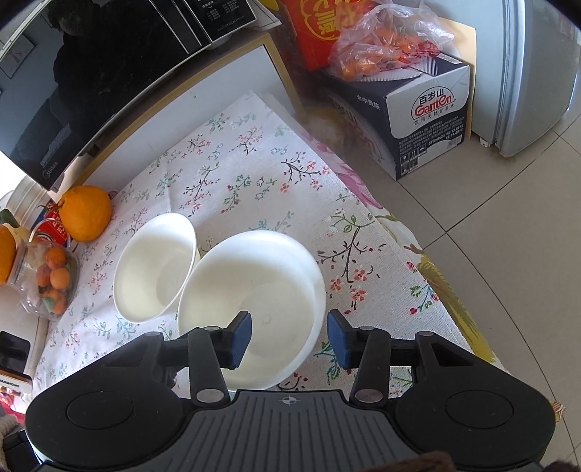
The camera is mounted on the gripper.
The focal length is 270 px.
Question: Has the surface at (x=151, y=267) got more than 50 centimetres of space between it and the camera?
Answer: no

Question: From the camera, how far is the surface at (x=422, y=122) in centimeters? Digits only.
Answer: 47.9

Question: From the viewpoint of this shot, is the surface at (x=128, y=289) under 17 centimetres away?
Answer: no

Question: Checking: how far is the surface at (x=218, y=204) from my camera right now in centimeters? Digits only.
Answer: 30.3

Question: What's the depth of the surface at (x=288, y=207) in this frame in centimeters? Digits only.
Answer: 26.1

